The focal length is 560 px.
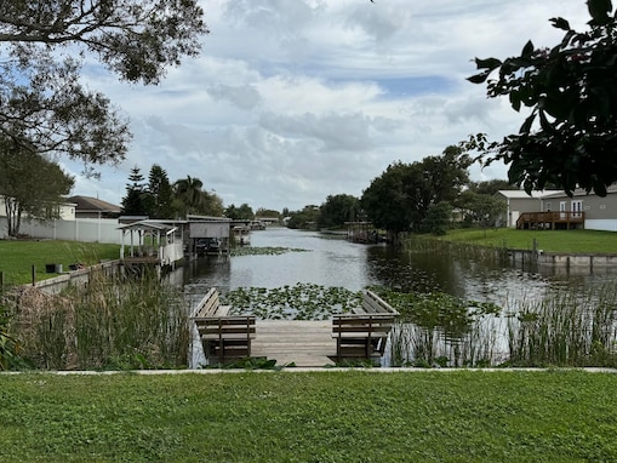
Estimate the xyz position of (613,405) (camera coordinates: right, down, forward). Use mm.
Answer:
(2874, 1636, 5378)

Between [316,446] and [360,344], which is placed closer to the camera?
[316,446]

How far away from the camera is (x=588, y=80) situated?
4.54 ft

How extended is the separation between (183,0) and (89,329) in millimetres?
6885

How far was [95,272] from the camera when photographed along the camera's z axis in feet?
34.4

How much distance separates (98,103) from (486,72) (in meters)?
12.5

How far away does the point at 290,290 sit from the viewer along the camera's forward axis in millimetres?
21679

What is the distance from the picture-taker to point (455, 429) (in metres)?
4.63

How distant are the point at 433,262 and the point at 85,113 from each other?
28.9 metres

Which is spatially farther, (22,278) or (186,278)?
(186,278)

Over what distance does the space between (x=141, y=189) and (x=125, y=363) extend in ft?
232

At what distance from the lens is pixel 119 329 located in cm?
855

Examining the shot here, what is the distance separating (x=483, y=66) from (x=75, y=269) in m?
21.8

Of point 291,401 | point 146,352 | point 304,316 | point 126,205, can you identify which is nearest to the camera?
point 291,401

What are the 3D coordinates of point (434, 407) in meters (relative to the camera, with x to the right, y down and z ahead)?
(1.15, 1.62, 5.20)

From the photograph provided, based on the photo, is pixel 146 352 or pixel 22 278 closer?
pixel 146 352

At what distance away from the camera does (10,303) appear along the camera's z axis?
924cm

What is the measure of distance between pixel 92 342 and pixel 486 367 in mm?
5606

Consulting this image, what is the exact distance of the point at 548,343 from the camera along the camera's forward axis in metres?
8.71

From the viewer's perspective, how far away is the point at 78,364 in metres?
7.90

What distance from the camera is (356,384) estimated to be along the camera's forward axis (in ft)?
19.6

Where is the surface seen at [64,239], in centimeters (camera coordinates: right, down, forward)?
(-1967, 63, 4483)

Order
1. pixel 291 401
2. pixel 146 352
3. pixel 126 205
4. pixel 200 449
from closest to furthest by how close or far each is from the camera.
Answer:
1. pixel 200 449
2. pixel 291 401
3. pixel 146 352
4. pixel 126 205
